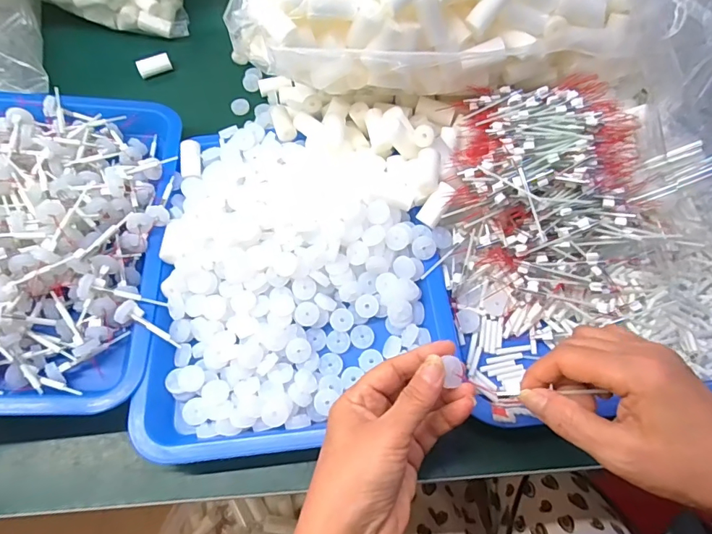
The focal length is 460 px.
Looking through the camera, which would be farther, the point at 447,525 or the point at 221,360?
the point at 447,525

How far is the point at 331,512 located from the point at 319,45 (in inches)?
13.93

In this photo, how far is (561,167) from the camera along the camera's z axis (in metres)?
0.391

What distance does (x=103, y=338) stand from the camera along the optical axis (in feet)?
1.264

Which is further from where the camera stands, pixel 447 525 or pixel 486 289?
pixel 447 525

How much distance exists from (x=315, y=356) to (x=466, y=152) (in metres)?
0.241

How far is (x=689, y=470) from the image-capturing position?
0.228m

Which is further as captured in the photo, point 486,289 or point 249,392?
point 486,289

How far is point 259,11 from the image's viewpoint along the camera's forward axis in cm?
36.6

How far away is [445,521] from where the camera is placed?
1.691ft

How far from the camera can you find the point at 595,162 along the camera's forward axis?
15.03 inches

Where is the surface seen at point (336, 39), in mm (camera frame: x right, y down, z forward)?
(-17, -195, 393)

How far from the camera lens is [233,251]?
1.333 ft

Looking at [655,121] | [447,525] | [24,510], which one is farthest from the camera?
[447,525]

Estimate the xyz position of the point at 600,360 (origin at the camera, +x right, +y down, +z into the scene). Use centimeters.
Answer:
(13.6, 5.2, 25.5)

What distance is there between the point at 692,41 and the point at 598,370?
1.055ft

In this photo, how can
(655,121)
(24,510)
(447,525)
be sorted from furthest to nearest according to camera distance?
(447,525), (655,121), (24,510)

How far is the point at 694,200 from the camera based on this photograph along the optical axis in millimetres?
418

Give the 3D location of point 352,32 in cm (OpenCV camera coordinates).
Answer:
(-0.3, -19.9, 38.7)

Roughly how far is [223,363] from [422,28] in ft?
1.082

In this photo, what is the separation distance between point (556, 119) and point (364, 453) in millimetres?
320

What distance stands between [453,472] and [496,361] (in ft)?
0.316

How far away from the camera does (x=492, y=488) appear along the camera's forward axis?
1.872ft
